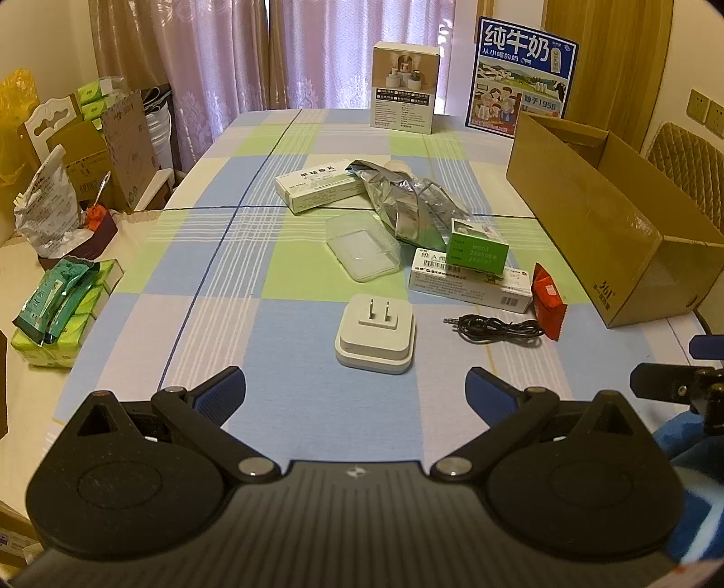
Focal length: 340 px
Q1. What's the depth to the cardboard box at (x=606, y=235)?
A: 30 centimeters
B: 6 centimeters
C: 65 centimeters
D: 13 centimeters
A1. A

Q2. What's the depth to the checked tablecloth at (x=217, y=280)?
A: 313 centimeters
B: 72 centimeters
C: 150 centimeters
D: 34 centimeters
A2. D

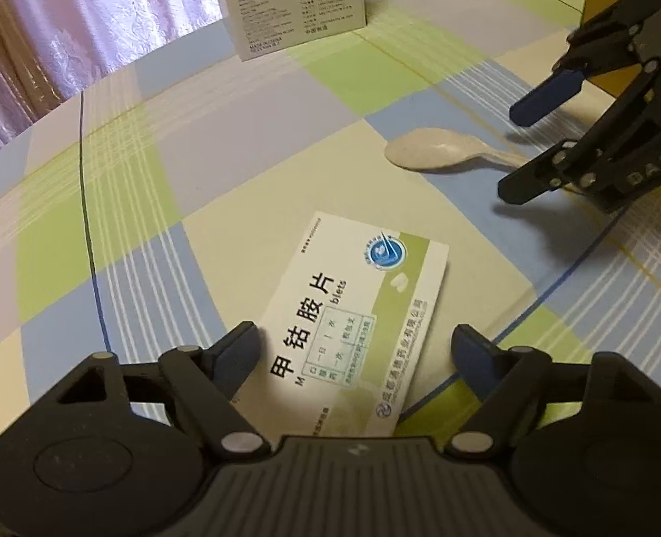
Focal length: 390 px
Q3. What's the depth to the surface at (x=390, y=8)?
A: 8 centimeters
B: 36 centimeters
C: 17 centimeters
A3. B

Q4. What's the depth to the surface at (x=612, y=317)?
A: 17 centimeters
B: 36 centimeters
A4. A

